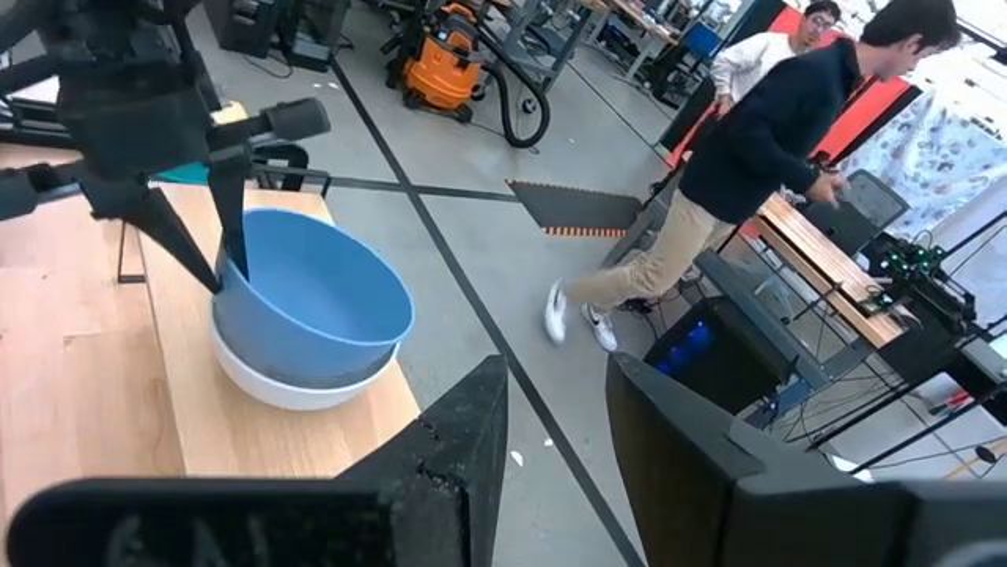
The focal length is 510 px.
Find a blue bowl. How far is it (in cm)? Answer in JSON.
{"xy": [320, 284], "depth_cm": 42.9}
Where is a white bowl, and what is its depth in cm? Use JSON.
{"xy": [285, 396], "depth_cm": 36.4}
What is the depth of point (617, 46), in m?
6.632
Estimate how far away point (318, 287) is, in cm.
42.8
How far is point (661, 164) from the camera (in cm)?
519.2
